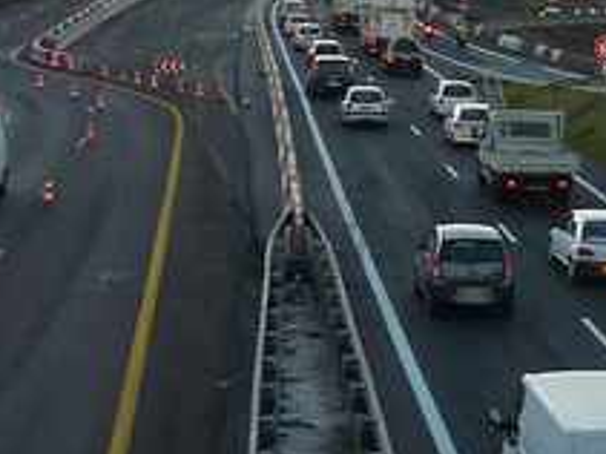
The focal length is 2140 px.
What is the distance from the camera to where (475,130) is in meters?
62.2

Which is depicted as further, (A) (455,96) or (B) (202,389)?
(A) (455,96)

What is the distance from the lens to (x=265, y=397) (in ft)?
77.1

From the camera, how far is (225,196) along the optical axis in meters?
51.0

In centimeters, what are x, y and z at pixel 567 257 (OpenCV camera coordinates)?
(482, 56, 3880)

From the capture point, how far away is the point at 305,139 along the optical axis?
6443 centimetres

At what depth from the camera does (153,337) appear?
3218cm

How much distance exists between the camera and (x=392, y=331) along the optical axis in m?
33.5

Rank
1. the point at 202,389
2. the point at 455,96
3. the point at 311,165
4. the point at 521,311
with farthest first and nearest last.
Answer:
the point at 455,96 → the point at 311,165 → the point at 521,311 → the point at 202,389

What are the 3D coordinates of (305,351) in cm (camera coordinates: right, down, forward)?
(6, 172, 2972)

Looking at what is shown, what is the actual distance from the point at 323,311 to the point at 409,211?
1779 centimetres

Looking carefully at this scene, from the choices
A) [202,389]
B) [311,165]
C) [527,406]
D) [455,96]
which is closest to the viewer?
[527,406]

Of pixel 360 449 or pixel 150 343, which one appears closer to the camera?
pixel 360 449

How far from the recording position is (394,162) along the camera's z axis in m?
59.1

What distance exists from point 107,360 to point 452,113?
3552 cm

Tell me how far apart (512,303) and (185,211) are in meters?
13.7

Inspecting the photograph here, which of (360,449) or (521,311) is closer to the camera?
(360,449)

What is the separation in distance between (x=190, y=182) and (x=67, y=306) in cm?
1874

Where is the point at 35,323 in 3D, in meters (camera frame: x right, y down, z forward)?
(-4.08, 1.48, 33.68)

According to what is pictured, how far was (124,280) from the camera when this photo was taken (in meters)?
38.0

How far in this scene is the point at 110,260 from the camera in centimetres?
4058

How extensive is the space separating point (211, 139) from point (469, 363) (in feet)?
114

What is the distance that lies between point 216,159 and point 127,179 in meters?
5.79
